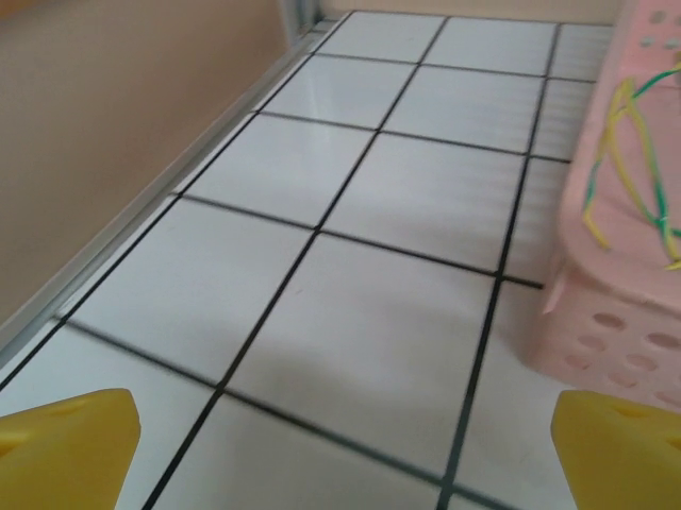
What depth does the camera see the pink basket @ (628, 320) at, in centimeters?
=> It's roughly 11.7 cm from the lens.
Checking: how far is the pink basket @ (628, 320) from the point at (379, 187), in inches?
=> That's roughly 6.4 in.
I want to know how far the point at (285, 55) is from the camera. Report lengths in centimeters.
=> It's 42.0 cm away.
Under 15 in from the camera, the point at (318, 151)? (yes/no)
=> yes
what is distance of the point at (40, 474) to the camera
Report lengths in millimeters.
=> That's 67 mm.
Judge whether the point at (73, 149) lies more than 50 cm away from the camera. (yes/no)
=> no
